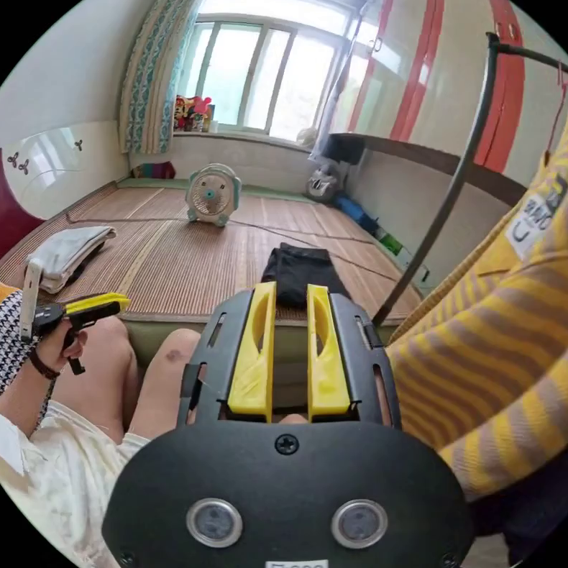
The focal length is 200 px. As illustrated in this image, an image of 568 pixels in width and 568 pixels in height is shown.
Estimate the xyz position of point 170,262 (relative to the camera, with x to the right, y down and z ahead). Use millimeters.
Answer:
(-458, -91, 741)

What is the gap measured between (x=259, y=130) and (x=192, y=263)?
6.420 ft

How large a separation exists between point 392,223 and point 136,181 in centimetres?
236.0

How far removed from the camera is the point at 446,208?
297 millimetres

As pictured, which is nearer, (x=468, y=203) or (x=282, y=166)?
(x=468, y=203)

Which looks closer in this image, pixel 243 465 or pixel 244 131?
pixel 243 465

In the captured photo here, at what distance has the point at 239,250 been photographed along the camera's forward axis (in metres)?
0.906

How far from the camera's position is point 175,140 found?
1.524 meters

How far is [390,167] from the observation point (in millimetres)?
1475

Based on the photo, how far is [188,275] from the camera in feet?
2.323

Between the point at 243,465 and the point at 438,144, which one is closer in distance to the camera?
the point at 243,465

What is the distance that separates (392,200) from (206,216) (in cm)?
145.0

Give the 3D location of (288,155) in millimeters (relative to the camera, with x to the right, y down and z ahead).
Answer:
(35, -1337, 1873)

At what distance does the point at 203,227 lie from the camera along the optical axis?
101.7 centimetres

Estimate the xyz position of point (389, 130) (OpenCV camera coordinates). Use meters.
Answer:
(0.543, -0.822, 0.803)

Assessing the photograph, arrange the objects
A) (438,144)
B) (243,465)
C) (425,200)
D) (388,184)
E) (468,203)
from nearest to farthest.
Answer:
(243,465), (438,144), (468,203), (425,200), (388,184)

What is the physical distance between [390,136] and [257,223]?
0.902 meters

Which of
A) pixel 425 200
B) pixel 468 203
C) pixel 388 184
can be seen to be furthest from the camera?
pixel 388 184

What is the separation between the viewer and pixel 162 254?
765 mm

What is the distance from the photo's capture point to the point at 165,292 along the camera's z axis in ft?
2.033

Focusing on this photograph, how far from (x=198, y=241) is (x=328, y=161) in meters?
1.645

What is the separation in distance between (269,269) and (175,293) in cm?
36.3

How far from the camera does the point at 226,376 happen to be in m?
0.067
